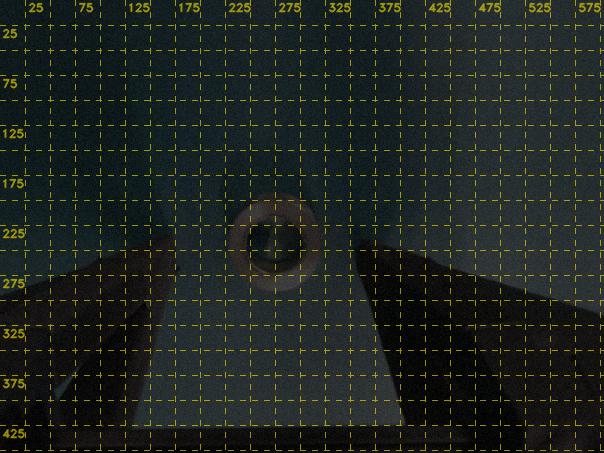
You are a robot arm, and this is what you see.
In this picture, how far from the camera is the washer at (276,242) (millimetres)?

133

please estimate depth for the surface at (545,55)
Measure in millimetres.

129

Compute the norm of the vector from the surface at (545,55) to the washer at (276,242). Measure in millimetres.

71

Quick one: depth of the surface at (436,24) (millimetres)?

128

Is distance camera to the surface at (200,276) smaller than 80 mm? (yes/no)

No.

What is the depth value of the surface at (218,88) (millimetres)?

128

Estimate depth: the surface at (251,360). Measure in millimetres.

141

